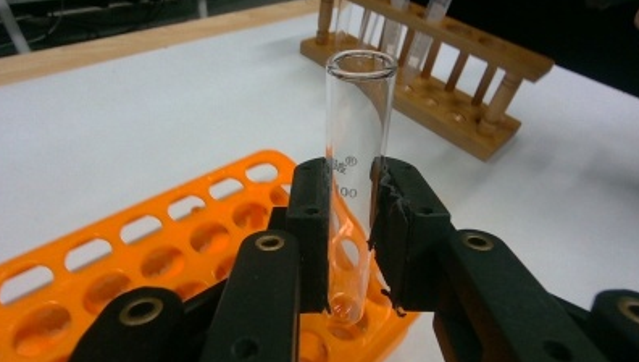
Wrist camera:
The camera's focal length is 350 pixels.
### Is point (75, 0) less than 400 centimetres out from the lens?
Yes.

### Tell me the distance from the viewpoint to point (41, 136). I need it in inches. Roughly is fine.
About 10 inches.

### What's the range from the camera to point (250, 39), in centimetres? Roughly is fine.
About 42 centimetres.

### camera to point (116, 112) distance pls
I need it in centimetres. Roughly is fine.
About 29 centimetres.

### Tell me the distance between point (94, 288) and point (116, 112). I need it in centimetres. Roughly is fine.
About 20 centimetres.

